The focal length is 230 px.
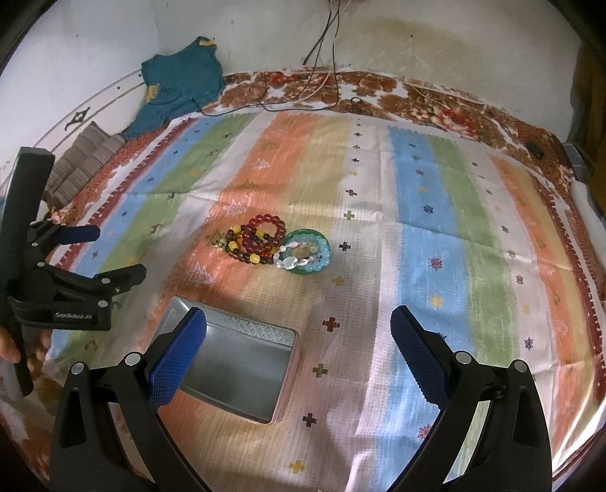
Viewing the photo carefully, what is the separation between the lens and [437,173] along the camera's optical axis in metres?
0.432

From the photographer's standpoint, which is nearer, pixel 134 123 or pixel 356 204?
pixel 356 204

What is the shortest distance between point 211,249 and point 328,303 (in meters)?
0.189

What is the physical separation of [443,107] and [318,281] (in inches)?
31.40

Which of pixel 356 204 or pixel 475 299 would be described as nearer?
pixel 475 299

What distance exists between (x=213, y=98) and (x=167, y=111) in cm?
19.0

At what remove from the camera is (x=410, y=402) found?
0.196 metres

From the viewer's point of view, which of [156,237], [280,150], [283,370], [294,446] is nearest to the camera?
[294,446]

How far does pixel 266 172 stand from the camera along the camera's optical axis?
441 mm

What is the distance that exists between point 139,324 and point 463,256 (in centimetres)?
49.2

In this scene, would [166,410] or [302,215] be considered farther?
[302,215]

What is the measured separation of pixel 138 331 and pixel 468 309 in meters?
0.459

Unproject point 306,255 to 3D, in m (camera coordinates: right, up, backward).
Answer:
(0.006, -0.012, -0.325)

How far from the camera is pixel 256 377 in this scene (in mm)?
226

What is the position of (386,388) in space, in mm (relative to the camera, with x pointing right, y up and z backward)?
(91, -152, -207)

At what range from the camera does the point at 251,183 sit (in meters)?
0.424

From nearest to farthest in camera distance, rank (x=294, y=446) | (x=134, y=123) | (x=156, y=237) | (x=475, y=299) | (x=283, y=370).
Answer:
(x=294, y=446) → (x=283, y=370) → (x=475, y=299) → (x=156, y=237) → (x=134, y=123)

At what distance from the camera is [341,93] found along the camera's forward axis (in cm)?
68.1

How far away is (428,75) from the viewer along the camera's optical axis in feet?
2.120

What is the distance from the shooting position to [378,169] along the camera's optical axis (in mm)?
436

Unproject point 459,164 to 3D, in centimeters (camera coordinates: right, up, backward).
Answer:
(39.5, 20.9, -46.2)

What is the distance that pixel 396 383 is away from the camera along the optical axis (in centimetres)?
21.0

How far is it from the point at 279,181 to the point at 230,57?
0.907m
